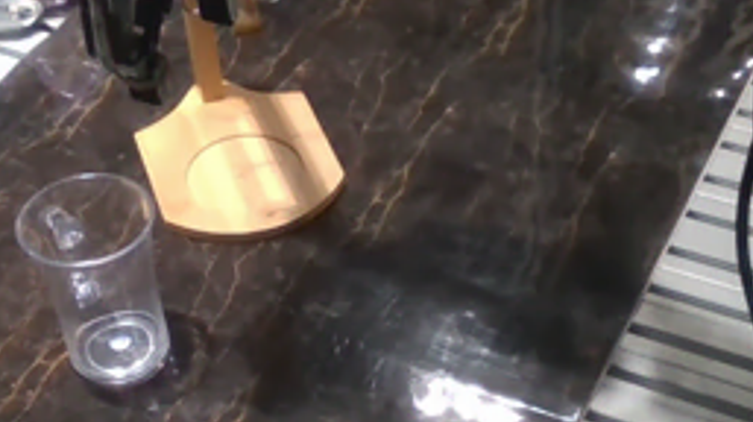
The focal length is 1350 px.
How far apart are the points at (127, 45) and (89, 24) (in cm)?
2.3
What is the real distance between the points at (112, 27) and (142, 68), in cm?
4.7
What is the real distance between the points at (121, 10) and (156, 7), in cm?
2.9
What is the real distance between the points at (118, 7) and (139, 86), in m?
0.064
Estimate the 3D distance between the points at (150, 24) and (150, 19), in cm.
0.4
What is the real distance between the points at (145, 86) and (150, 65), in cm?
1.5
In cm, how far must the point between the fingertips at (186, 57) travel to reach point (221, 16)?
4.3
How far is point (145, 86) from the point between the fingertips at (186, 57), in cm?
5.3
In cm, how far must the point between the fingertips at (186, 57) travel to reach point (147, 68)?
5.6
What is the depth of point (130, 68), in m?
0.779
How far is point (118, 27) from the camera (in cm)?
73.5
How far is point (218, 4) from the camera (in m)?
0.848
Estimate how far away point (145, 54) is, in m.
0.767
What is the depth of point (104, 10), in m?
0.730
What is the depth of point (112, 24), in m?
0.733
